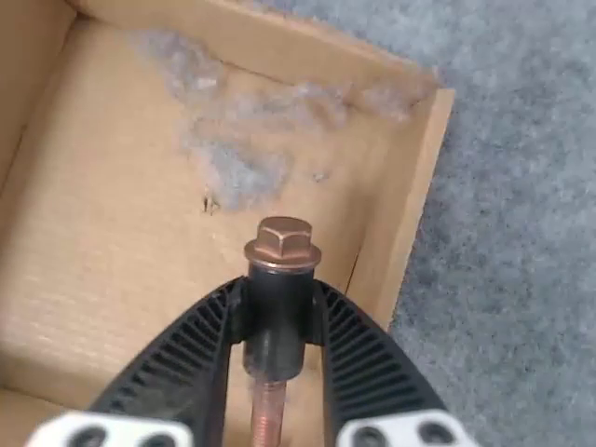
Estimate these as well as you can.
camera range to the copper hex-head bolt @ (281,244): 4.6 inches
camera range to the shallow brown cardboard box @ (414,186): 6.9 inches
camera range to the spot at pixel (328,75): 8.2 inches
